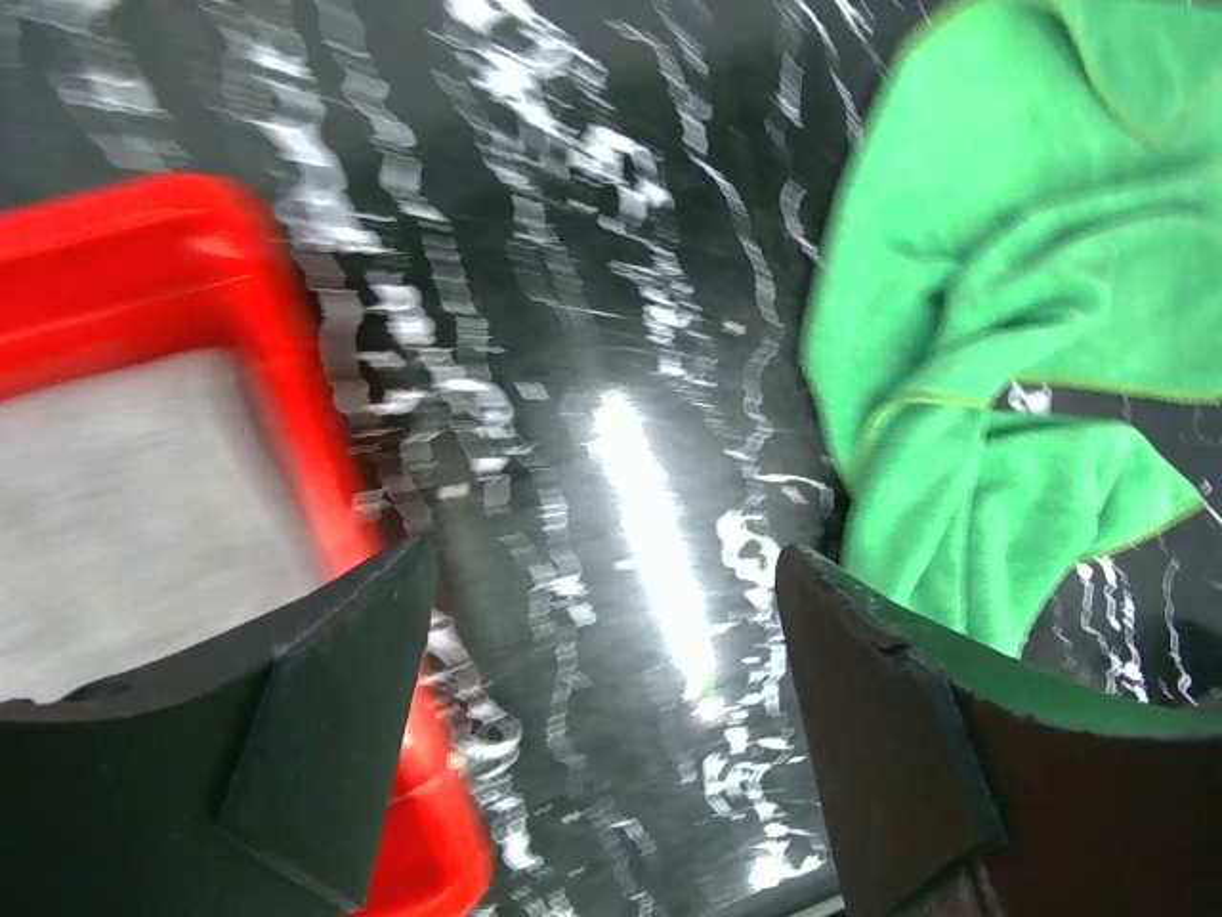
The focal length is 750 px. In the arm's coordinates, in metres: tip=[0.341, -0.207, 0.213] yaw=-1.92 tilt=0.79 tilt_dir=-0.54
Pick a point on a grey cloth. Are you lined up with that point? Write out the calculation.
Grey cloth: at (149, 524)
Where the gripper would land, going straight down: (528, 468)
Offset right in the image ~ -0.154 m
Offset up in the image ~ -0.020 m
Image right, in the arm's axes = (cos(yaw), sin(yaw)) = (cos(-1.92), sin(-1.92)) = (-0.342, -0.940)
Image up, in the arm's axes = (-sin(yaw), cos(yaw)) = (0.940, -0.342)
Move = offset right * image right + offset up * image up = -0.154 * (-0.342, -0.940) + (-0.020) * (0.940, -0.342) = (0.034, 0.152) m
Goal = tip + move = (0.341, -0.207) + (0.034, 0.152) = (0.375, -0.055) m
Length of the move = sqrt(0.034**2 + 0.152**2) = 0.156 m
Lined up (within 0.02 m)? 0.156 >= 0.02, so no
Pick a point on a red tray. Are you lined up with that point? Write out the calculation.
Red tray: at (138, 272)
Where the gripper would land, going straight down: (528, 468)
Offset right in the image ~ -0.151 m
Offset up in the image ~ 0.079 m
Image right, in the arm's axes = (cos(yaw), sin(yaw)) = (cos(-1.92), sin(-1.92)) = (-0.342, -0.940)
Image up, in the arm's axes = (-sin(yaw), cos(yaw)) = (0.940, -0.342)
Move = offset right * image right + offset up * image up = -0.151 * (-0.342, -0.940) + 0.079 * (0.940, -0.342) = (0.126, 0.115) m
Goal = tip + move = (0.341, -0.207) + (0.126, 0.115) = (0.467, -0.092) m
Length of the move = sqrt(0.126**2 + 0.115**2) = 0.171 m
Lined up (within 0.02 m)? 0.171 >= 0.02, so no
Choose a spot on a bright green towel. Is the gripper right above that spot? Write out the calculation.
Bright green towel: at (1028, 214)
Where the gripper would land, going straight down: (528, 468)
Offset right in the image ~ 0.241 m
Offset up in the image ~ 0.124 m
Image right, in the arm's axes = (cos(yaw), sin(yaw)) = (cos(-1.92), sin(-1.92)) = (-0.342, -0.940)
Image up, in the arm's axes = (-sin(yaw), cos(yaw)) = (0.940, -0.342)
Move = offset right * image right + offset up * image up = 0.241 * (-0.342, -0.940) + 0.124 * (0.940, -0.342) = (0.034, -0.269) m
Goal = tip + move = (0.341, -0.207) + (0.034, -0.269) = (0.375, -0.476) m
Length of the move = sqrt(0.034**2 + (-0.269)**2) = 0.271 m
Lined up (within 0.02 m)? 0.271 >= 0.02, so no
